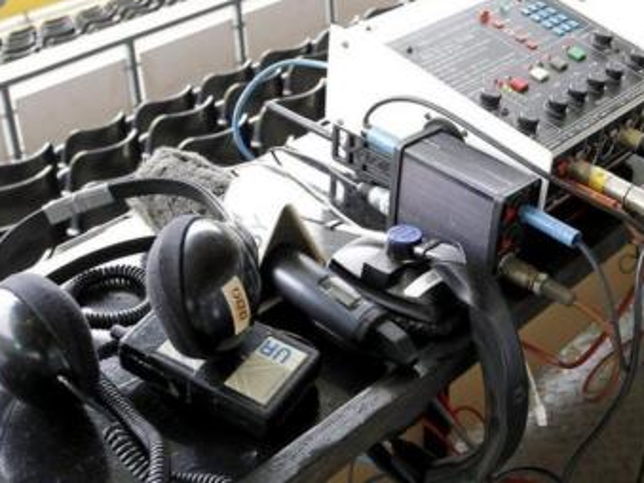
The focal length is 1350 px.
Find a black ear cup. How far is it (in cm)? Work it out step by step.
Position in the image: (202, 284)
Endpoints: (192, 215), (213, 356)
Apparent size = sqrt((213 - 192)^2 + (356 - 215)^2) = 143 px
Actual size ≈ 9.5 cm
Depth = focal length * actual size / apparent size = 1350 * 9.5 / 143 = 89.7 cm
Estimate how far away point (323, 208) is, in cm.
117.7
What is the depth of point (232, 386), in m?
0.92
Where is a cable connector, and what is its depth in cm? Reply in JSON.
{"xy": [635, 198], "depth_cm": 105.5}
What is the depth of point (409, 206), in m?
1.05
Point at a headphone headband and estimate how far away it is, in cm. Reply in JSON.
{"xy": [73, 208], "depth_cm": 106.4}
